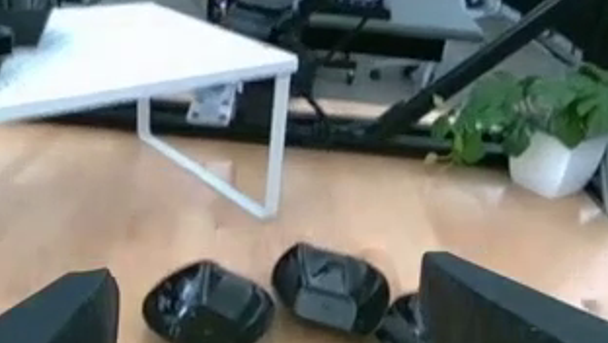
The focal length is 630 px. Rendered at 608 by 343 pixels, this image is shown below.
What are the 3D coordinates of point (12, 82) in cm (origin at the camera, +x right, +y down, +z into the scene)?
(-19.2, -5.9, 39.2)

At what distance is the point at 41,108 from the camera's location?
377mm

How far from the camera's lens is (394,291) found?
0.510 metres

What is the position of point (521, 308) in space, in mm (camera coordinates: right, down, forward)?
(27, 17, 85)

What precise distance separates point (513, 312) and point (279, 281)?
1.285 ft

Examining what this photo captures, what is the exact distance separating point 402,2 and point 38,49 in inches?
35.67

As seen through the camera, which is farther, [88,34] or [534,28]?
[534,28]

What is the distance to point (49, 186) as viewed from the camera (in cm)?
58.5

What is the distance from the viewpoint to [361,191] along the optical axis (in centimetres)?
65.9

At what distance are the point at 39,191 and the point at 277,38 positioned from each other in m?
0.296

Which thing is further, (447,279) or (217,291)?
(217,291)

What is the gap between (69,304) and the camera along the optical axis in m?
0.081

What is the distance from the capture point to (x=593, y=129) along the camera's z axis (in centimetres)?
64.0

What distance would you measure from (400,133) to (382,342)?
0.368 meters

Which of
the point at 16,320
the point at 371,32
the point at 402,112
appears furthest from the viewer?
the point at 371,32

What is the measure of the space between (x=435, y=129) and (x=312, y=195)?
18.8 centimetres

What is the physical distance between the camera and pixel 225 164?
0.675 metres

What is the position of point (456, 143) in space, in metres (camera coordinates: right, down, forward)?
(0.160, -0.030, 0.709)

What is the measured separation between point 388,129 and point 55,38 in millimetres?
393

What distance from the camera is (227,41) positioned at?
54.2 cm

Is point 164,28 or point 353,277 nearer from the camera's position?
point 353,277

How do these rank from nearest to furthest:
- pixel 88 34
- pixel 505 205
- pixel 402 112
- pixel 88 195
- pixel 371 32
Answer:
1. pixel 88 34
2. pixel 88 195
3. pixel 505 205
4. pixel 402 112
5. pixel 371 32

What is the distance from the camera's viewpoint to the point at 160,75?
0.444 metres
